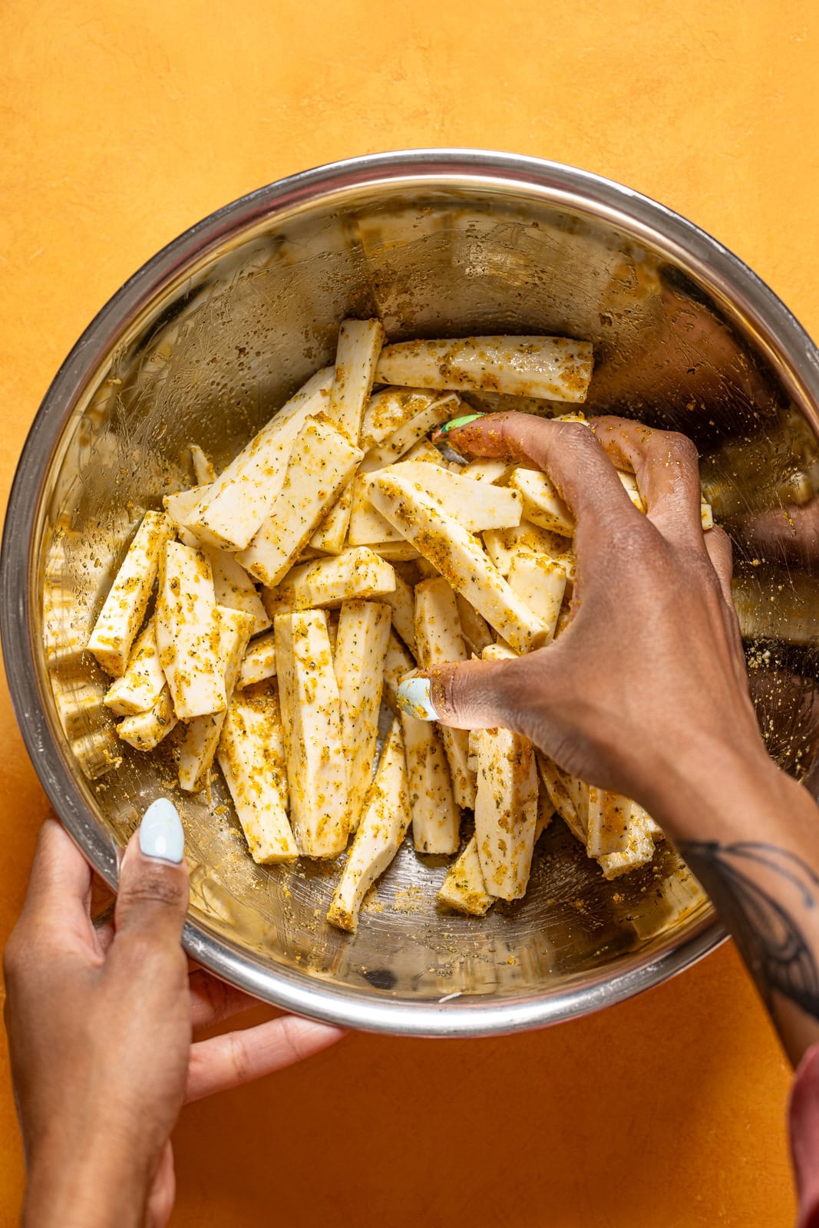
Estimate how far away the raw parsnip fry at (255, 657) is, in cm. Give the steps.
Edges: (273, 633), (237, 689)
True size ≈ 2.7 cm
Apparent size = √((273 − 237)² + (689 − 633)²) = 67 px
Focal length ≈ 1440 px
Depth = focal length × true size ÷ apparent size = 1440 × 2.7 ÷ 67 = 58.0 cm
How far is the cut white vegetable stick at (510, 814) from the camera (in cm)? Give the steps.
Edges: (509, 730), (501, 897)
True size ≈ 6.3 cm
Apparent size = √((509 − 501)² + (897 − 730)²) = 167 px
Depth = focal length × true size ÷ apparent size = 1440 × 6.3 ÷ 167 = 54.3 cm
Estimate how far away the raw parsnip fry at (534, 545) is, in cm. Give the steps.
Edges: (484, 546), (572, 549)
True size ≈ 3.5 cm
Apparent size = √((572 − 484)² + (549 − 546)²) = 88 px
Depth = focal length × true size ÷ apparent size = 1440 × 3.5 ÷ 88 = 57.3 cm
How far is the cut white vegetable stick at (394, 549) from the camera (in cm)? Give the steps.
Edges: (368, 544), (420, 554)
True size ≈ 2.1 cm
Apparent size = √((420 − 368)² + (554 − 544)²) = 53 px
Depth = focal length × true size ÷ apparent size = 1440 × 2.1 ÷ 53 = 57.1 cm
